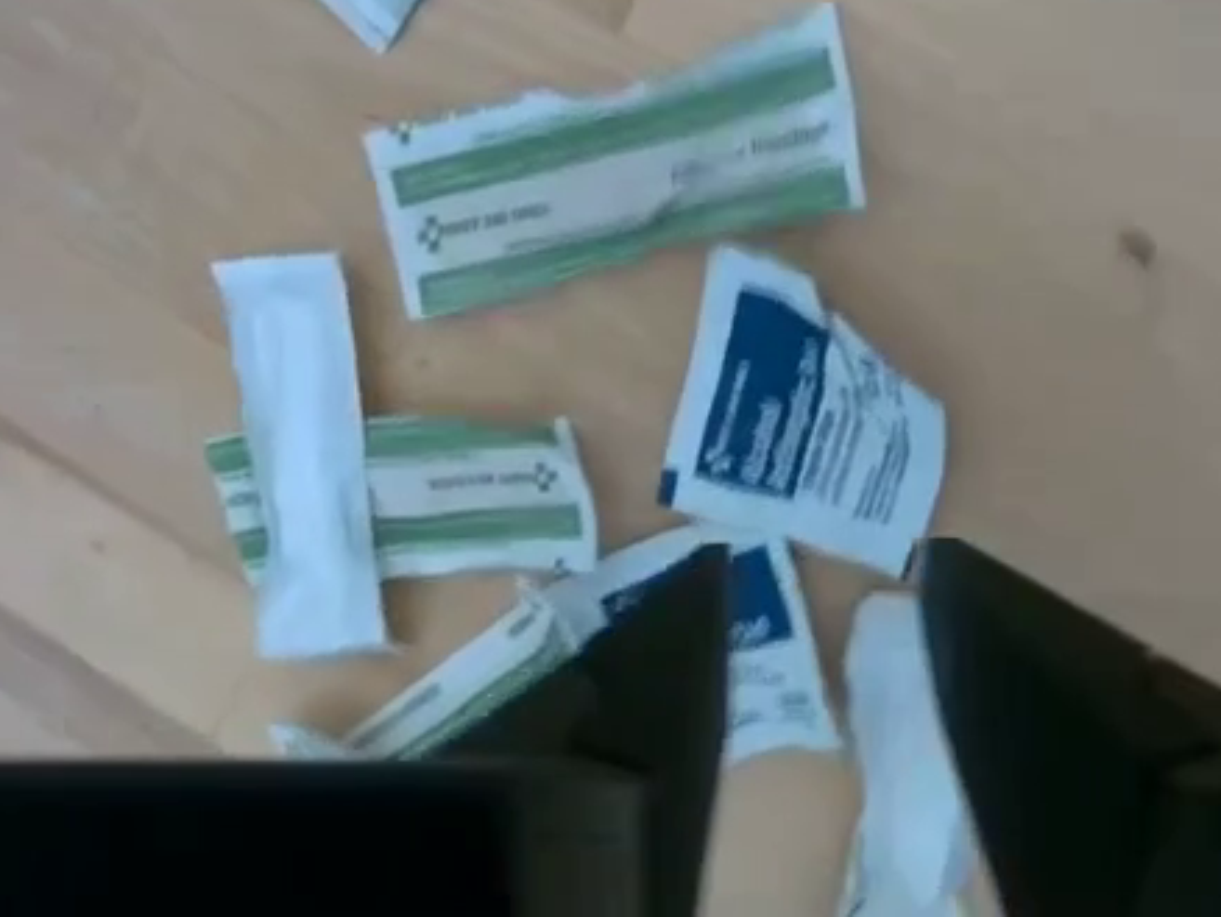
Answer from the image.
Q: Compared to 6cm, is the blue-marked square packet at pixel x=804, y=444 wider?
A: No
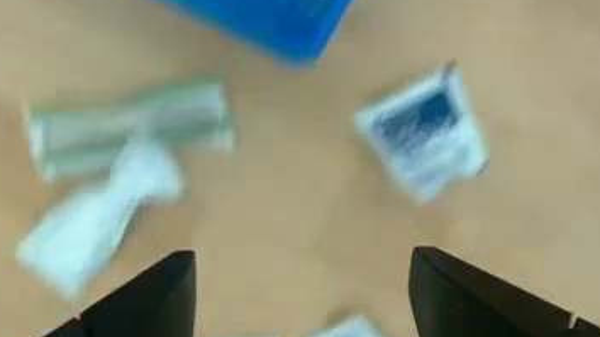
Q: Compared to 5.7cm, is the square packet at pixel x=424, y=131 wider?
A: No
